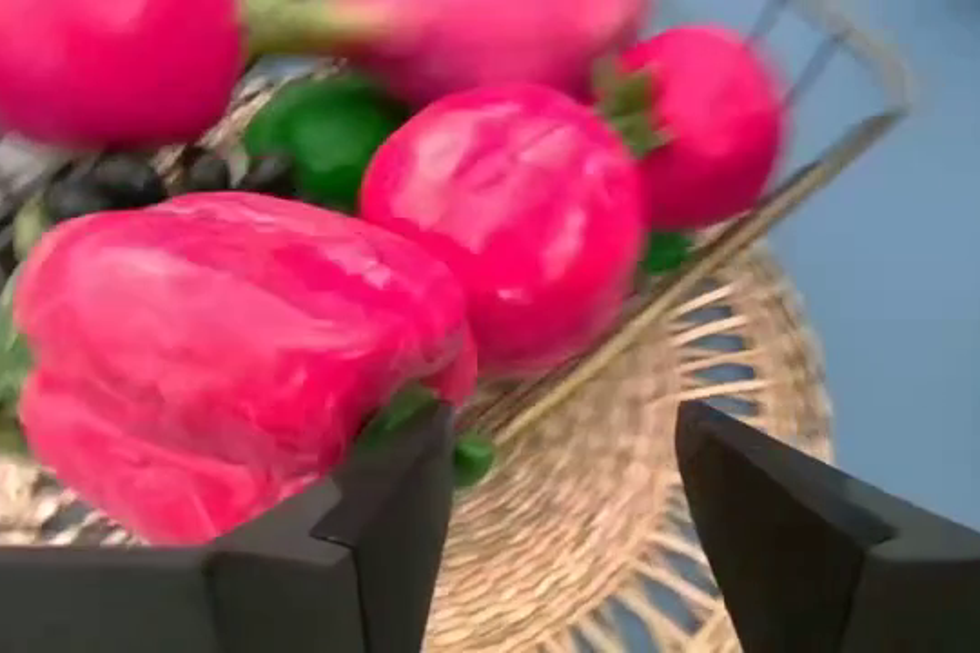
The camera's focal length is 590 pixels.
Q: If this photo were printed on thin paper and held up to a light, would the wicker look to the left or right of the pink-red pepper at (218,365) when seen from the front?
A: Right
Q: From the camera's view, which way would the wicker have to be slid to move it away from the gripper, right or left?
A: Right
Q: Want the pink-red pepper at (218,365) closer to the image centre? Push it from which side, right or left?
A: Left
